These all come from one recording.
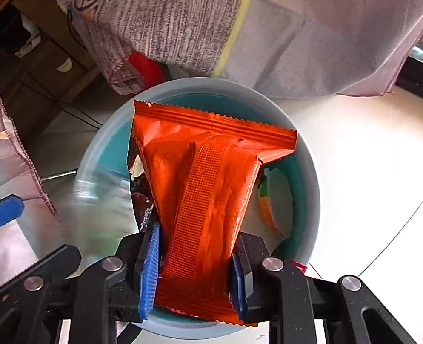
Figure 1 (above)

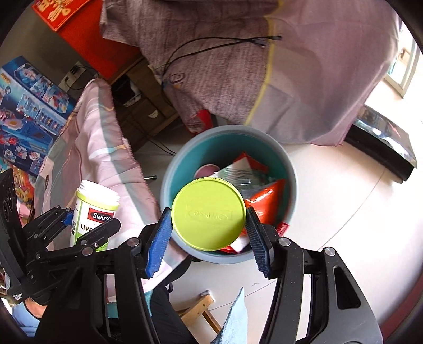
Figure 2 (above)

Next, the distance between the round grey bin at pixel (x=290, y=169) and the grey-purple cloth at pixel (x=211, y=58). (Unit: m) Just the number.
0.281
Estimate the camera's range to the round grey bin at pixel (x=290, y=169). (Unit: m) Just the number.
0.219
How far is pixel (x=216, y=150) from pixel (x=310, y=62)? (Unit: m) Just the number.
0.313
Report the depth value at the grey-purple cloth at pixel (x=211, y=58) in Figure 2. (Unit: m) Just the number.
0.296
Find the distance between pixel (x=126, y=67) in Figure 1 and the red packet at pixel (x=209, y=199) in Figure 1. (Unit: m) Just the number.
0.232
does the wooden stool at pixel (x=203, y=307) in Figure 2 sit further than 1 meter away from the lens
no
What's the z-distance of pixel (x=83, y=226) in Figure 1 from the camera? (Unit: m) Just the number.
0.236
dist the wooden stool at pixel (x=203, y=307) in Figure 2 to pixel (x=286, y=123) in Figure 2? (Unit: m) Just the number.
0.671
